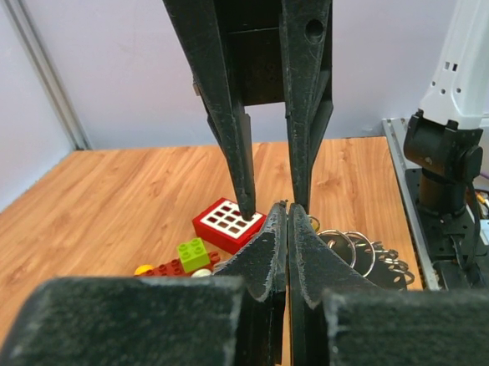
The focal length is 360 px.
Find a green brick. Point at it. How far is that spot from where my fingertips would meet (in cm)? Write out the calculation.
Where the fingertips would meet: pixel (289, 211), depth ~ 14.9 cm
Green brick: pixel (193, 255), depth ~ 44.3 cm
Forward = object depth - fingertip depth = 44.3 - 14.9 = 29.4 cm
Right of the fingertips ~ -12.0 cm
Down from the fingertips ~ 8.9 cm
Distance = sqrt(forward**2 + right**2 + down**2) = sqrt(29.4**2 + (-12.0)**2 + 8.9**2) = 33.0 cm
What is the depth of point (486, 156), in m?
0.64
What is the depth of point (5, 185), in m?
0.69
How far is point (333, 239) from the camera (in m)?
0.50
